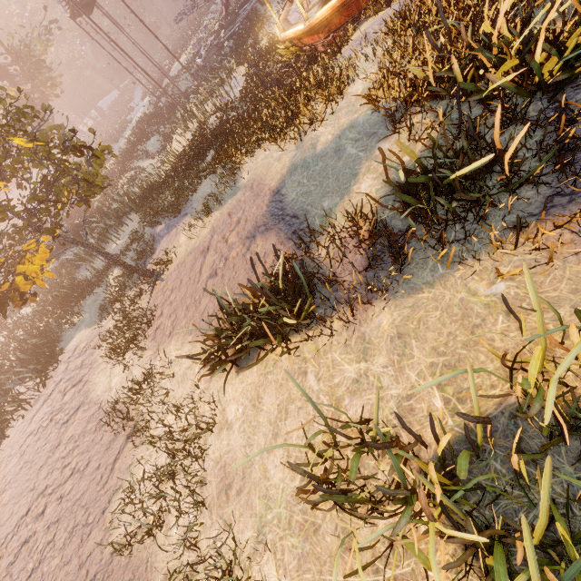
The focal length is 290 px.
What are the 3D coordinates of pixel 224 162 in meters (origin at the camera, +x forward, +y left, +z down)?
(10.36, 2.35, -4.58)

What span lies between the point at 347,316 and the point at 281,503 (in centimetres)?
272

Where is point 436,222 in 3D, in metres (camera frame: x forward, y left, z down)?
(4.36, -2.18, -1.01)

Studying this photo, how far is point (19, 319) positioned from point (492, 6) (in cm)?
2365

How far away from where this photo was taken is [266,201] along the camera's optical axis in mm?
7816

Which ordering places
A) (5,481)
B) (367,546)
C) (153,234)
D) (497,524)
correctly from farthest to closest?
(153,234)
(5,481)
(367,546)
(497,524)

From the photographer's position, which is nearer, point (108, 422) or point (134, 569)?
point (134, 569)

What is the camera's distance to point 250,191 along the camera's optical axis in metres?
8.70

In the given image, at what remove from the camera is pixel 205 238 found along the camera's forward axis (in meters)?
9.26

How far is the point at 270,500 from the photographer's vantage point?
13.4 ft

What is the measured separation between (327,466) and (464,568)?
1630 mm

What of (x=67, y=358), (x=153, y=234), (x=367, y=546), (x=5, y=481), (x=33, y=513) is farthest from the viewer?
(x=153, y=234)

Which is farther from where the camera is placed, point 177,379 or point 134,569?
point 177,379

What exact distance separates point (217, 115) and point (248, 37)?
1238 centimetres

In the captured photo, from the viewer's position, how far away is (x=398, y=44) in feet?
23.4

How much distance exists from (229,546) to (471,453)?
3.33 m

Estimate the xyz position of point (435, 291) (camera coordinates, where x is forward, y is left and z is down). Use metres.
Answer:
(3.95, -1.97, 0.02)

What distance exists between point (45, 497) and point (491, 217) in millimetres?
10454

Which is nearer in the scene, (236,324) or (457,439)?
(457,439)

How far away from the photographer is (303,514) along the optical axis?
373 centimetres

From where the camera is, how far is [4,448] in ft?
29.2

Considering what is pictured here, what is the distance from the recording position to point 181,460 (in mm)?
5180

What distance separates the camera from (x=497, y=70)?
15.5ft
